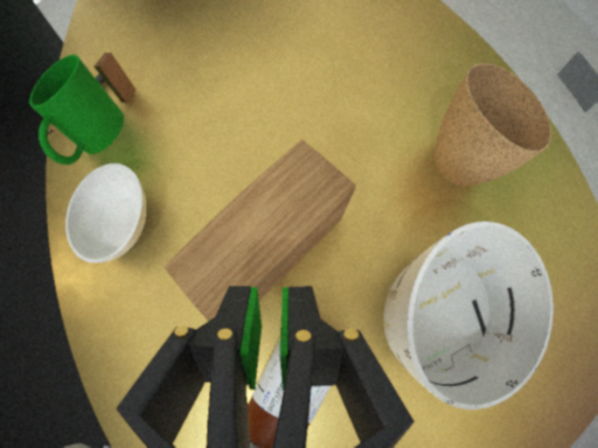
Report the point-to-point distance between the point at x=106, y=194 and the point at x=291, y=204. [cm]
~21.5 cm.

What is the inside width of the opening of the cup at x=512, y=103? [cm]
~8.8 cm.

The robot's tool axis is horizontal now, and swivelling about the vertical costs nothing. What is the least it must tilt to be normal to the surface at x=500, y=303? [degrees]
~8 deg.

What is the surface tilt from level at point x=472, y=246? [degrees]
~84 deg.

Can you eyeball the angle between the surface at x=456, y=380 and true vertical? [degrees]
~7 deg.

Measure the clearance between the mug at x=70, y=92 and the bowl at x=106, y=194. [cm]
~4.1 cm.

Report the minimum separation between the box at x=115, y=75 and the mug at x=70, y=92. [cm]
~0.9 cm.

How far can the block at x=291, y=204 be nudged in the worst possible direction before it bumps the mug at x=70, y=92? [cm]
~19.9 cm.

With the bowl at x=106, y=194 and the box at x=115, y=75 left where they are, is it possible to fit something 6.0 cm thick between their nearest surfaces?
Yes.

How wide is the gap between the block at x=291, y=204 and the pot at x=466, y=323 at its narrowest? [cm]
~6.4 cm.

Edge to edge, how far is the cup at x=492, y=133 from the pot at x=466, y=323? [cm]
~5.3 cm.

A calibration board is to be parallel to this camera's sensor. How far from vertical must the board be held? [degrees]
~74 deg.

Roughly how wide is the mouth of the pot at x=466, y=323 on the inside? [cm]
~12.4 cm.

